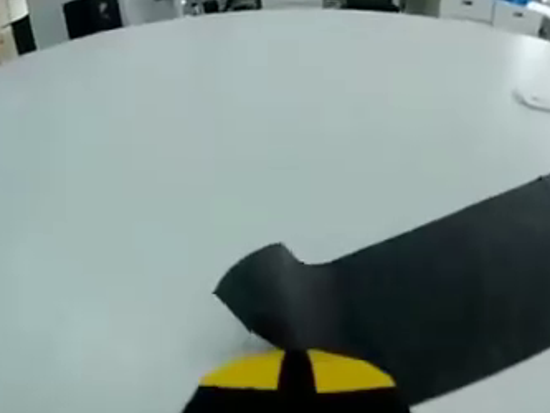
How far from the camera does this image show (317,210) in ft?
0.824

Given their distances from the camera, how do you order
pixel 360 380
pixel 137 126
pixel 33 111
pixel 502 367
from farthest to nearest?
pixel 33 111, pixel 137 126, pixel 502 367, pixel 360 380

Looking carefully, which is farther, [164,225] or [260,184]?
[260,184]

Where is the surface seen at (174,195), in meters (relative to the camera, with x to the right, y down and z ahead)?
(-0.082, -0.009, 0.276)

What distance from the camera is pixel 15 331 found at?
0.180 metres

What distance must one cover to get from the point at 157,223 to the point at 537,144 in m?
0.394

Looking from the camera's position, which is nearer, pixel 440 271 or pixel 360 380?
pixel 360 380

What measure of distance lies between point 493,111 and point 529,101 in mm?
101

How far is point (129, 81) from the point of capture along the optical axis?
514 millimetres

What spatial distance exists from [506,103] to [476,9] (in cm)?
212.5

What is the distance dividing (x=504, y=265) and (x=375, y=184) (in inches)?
4.70

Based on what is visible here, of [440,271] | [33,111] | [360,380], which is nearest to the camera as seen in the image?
[360,380]

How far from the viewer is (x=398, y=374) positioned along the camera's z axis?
0.154 meters

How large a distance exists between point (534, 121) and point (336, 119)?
26.9 cm

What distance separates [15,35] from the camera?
2165 millimetres

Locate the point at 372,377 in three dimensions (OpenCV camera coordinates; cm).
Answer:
(2.9, 5.1, 9.3)

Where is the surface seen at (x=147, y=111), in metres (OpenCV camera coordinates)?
(-0.161, -0.119, 0.408)

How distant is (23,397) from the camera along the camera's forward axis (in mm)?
145

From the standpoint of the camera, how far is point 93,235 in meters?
0.247

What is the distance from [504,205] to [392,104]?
0.192 meters

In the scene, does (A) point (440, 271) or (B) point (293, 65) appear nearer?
(A) point (440, 271)

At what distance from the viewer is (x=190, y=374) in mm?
163

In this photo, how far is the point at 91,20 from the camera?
1.833 metres
